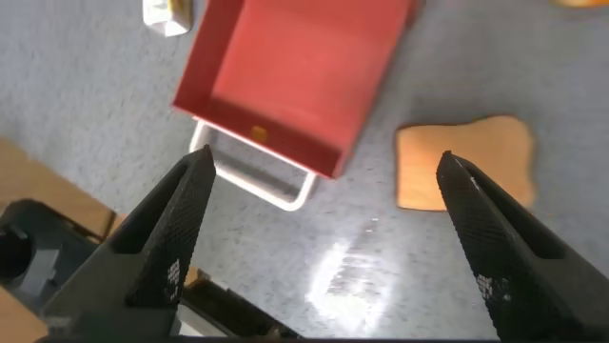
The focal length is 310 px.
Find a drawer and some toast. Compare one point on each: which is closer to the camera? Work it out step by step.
Drawer: pixel (295, 71), depth ~ 35.0 cm
Toast: pixel (421, 167), depth ~ 29.7 cm
Compare the depths: 29.7 < 35.0
Answer: toast
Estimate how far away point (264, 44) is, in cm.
36.1
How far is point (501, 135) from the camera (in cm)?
27.6
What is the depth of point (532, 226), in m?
0.08
